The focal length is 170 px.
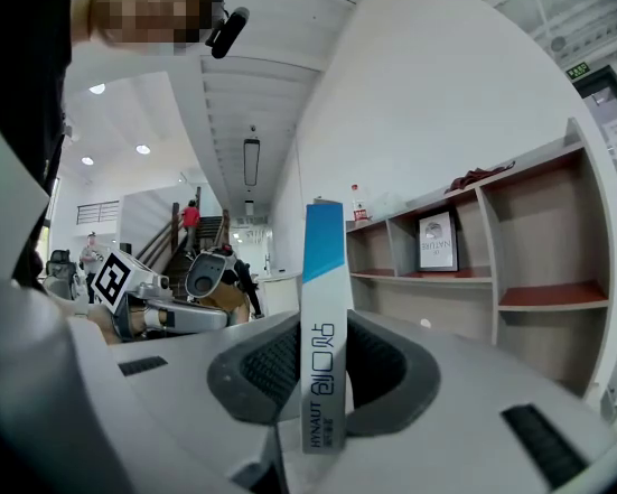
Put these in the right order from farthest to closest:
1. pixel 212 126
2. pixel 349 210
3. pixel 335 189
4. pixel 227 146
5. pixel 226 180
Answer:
1. pixel 226 180
2. pixel 227 146
3. pixel 212 126
4. pixel 335 189
5. pixel 349 210

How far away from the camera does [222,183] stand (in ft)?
10.88

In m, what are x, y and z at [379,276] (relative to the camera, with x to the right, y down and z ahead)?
(0.278, 0.119, 0.636)

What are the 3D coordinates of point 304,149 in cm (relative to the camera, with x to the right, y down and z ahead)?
(-6.5, -110.3, 173.6)

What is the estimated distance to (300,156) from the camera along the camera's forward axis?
187.6cm

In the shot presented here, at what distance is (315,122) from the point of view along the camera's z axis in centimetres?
137.3

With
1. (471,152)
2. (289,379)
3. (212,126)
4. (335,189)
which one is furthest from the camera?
(212,126)

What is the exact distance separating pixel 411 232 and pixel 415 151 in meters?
0.32

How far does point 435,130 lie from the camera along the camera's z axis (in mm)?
409

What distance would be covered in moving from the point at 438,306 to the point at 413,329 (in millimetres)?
626

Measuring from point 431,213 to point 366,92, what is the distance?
2.486ft

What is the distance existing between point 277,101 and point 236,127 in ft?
2.36

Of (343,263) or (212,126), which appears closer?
(343,263)

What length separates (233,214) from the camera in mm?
4543

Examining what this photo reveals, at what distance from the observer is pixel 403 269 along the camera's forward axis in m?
0.55

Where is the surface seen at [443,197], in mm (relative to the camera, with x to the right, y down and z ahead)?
(355, -124, 353)

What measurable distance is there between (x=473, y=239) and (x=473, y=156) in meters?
0.25

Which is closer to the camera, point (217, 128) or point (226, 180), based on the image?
point (217, 128)

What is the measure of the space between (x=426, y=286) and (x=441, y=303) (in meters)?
0.09

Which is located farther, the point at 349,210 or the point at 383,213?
the point at 349,210

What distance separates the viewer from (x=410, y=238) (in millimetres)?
569

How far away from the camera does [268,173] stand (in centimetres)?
331.0

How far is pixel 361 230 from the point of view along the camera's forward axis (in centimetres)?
79.8
